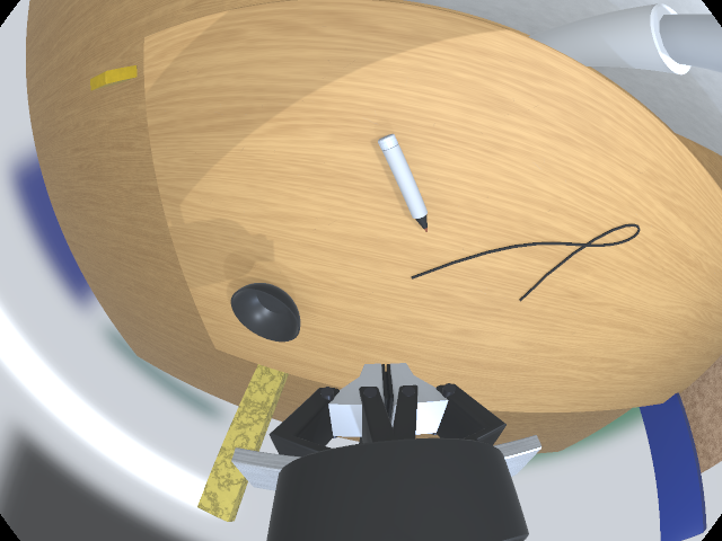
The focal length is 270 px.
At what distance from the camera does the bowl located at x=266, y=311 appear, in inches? The camera is 18.3 in from the bowl located at x=266, y=311.
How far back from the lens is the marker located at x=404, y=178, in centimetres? 26.6 cm from the camera.
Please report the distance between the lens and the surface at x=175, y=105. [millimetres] It's about 257 mm away.
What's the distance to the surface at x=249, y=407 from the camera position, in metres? Approximately 1.750 m.
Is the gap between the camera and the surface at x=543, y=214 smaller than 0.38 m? yes
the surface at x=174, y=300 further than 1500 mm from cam yes
